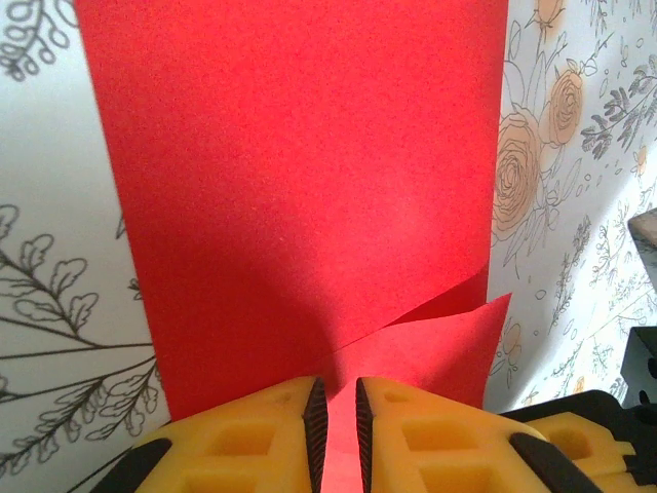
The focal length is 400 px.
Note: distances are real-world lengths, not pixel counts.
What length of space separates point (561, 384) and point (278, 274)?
0.190 metres

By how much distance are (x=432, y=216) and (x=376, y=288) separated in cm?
2.6

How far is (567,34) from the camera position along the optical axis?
0.443 feet

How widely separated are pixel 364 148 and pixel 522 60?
6.9 centimetres

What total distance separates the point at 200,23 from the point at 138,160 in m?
0.024

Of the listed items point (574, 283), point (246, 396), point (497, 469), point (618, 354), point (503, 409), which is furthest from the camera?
point (618, 354)

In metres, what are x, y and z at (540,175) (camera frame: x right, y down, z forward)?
(0.075, -0.026, 0.144)

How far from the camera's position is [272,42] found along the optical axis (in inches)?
2.78

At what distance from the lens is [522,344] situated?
16.3 cm

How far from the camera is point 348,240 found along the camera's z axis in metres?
0.092

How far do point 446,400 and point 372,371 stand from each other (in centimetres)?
3.3

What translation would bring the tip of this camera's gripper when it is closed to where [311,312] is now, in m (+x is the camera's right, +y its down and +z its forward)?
(-0.006, -0.020, -0.005)

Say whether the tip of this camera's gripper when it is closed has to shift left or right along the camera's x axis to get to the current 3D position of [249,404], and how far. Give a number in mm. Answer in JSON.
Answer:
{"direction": "left", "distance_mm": 17}

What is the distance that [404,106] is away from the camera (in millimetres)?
95

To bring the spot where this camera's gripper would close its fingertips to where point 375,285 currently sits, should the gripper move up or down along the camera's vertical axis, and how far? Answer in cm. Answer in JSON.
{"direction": "up", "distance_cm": 2.5}

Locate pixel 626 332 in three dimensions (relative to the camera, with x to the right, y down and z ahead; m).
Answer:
(0.198, 0.057, 0.266)

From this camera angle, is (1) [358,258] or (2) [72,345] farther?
(1) [358,258]

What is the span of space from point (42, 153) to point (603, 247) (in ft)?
0.760

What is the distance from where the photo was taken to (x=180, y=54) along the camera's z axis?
2.43 inches

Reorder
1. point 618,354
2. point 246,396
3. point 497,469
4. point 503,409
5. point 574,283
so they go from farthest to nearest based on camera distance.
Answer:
point 618,354
point 574,283
point 503,409
point 246,396
point 497,469

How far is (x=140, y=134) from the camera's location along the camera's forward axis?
0.198 ft

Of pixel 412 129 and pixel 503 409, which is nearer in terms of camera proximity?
pixel 412 129

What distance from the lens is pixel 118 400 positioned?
6.6 centimetres

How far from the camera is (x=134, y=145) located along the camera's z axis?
0.060 metres

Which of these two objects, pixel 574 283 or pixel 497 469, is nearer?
pixel 497 469

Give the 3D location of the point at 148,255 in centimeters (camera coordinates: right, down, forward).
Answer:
(-3.0, 0.1, 6.5)

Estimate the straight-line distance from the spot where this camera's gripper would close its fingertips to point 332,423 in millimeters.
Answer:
12
